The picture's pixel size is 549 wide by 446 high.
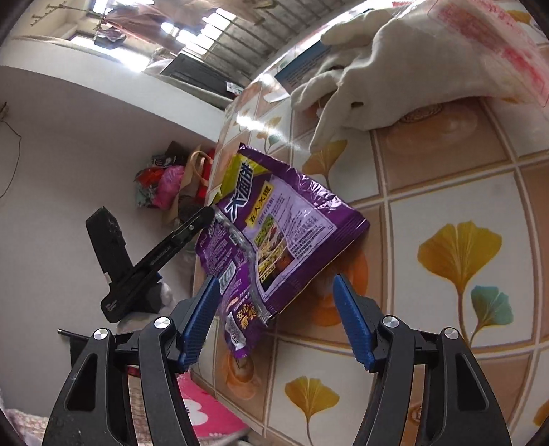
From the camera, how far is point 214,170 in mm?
427

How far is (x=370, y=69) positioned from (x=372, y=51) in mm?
16

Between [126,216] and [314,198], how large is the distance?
1.50 m

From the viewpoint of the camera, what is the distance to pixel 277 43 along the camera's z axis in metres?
1.70

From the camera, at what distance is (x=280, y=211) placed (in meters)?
0.20

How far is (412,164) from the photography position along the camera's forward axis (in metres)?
0.13

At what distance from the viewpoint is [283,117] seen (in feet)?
0.93

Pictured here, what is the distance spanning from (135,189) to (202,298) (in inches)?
61.34

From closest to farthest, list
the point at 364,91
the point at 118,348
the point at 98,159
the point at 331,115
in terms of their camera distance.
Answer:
the point at 118,348 → the point at 364,91 → the point at 331,115 → the point at 98,159

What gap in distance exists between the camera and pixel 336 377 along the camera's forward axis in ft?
0.41

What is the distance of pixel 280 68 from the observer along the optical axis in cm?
35.3

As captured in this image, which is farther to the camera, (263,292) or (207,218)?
(207,218)

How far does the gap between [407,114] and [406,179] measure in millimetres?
59

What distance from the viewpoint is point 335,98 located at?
0.15 metres

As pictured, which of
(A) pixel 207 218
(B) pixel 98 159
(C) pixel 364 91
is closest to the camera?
(C) pixel 364 91

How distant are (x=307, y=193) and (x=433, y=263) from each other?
0.375 feet

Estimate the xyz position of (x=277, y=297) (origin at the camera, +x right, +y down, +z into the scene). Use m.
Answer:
(0.003, 0.057, 0.162)

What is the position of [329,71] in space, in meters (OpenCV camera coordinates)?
(0.045, -0.127, 0.149)

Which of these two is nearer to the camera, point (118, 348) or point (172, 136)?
point (118, 348)

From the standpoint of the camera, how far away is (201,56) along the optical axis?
5.945ft

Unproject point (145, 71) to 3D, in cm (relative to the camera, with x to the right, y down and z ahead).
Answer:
(-123.5, -145.6, 146.1)

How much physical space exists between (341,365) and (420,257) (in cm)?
9.0

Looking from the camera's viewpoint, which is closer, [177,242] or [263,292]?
[263,292]
